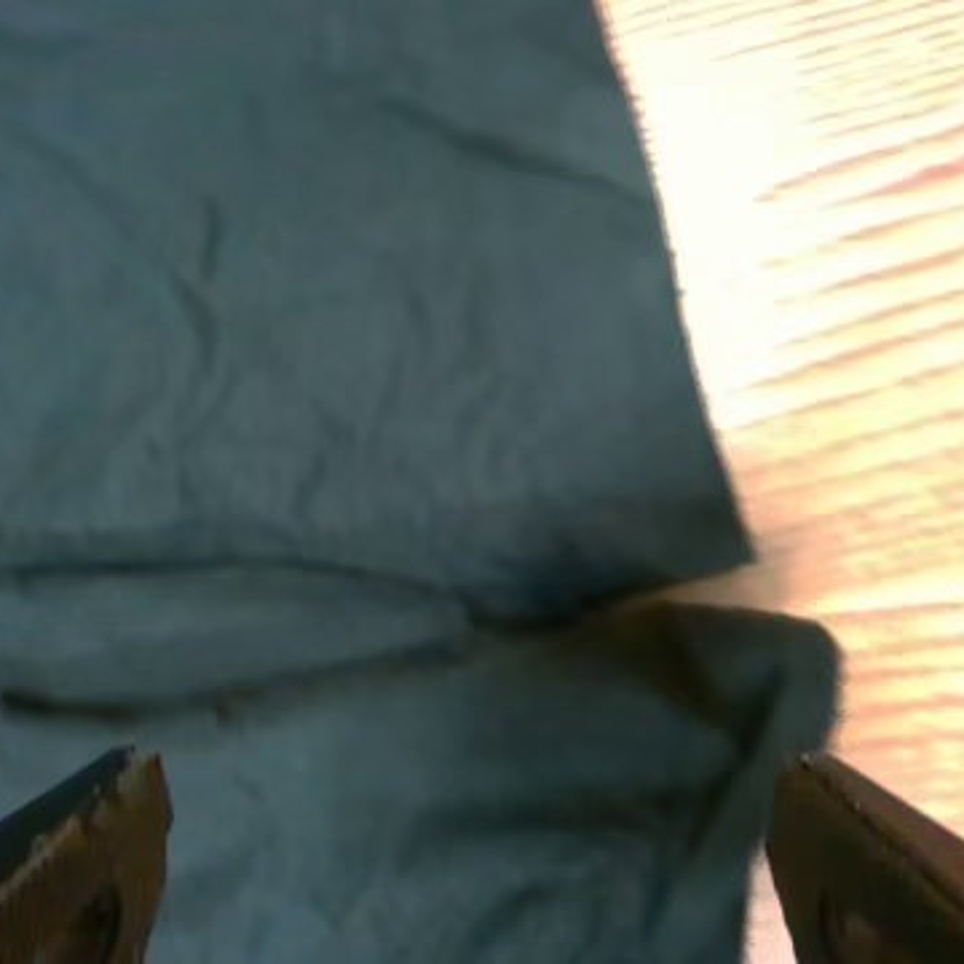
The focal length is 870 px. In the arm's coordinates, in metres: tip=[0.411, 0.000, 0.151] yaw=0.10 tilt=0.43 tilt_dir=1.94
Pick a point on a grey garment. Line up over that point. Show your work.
Grey garment: pixel (162, 403)
Where the gripper would land: (532, 593)
Offset right in the picture ≈ -0.108 m
Offset up in the picture ≈ 0.053 m
Picture right, in the arm's axes = (cos(yaw), sin(yaw)) = (cos(0.10), sin(0.10)) = (0.995, 0.100)
Picture up, in the arm's axes = (-sin(yaw), cos(yaw)) = (-0.100, 0.995)
Move = offset right × picture right + offset up × picture up = -0.108 × (0.995, 0.100) + 0.053 × (-0.100, 0.995) = (-0.113, 0.042) m
Target = tip + move = (0.411, 0.000) + (-0.113, 0.042) = (0.298, 0.042) m
Length of the move = √((-0.113)² + 0.042²) = 0.121 m
Lined up before the move (within 0.02 m)? 0.121 ≥ 0.02, so no
